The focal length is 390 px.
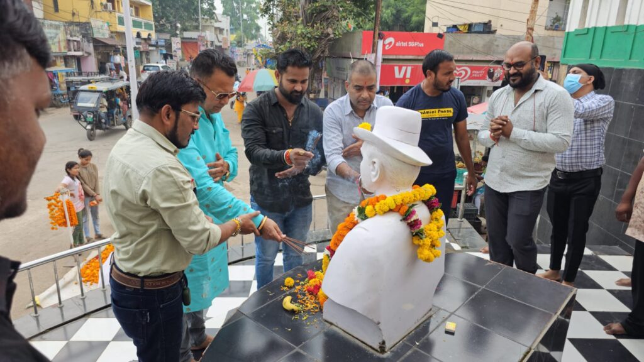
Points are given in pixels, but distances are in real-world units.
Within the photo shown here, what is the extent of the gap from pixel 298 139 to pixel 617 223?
14.1ft

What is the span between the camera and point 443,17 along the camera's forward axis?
22438 mm

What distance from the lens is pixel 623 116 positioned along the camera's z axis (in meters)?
4.96

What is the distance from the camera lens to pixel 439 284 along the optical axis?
2.99 meters

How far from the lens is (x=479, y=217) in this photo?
7.86 meters

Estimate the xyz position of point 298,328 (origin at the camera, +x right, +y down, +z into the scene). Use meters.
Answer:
(-0.15, 0.92, 2.46)

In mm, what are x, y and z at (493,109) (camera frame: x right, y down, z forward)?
(1559, -649, 3578)

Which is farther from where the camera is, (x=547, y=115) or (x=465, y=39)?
(x=465, y=39)

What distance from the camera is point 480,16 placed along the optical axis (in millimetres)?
20766

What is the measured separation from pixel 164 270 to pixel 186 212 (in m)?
0.37

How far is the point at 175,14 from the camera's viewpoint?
37.3 metres

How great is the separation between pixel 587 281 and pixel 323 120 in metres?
3.17

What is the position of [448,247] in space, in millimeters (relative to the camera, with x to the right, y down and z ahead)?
(1582, 833, 4938)

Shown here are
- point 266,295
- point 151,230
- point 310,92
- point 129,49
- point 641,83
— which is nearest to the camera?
point 151,230

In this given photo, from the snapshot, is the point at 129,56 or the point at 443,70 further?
the point at 129,56

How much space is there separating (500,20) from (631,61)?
17409mm

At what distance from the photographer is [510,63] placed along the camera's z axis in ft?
10.4

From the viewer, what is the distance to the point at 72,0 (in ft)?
79.6

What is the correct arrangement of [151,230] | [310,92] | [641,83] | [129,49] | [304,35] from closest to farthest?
[151,230] → [641,83] → [129,49] → [304,35] → [310,92]

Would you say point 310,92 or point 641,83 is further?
point 310,92

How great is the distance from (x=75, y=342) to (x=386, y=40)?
48.6 feet

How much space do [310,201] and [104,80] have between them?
18007 millimetres

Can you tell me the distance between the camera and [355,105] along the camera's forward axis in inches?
129
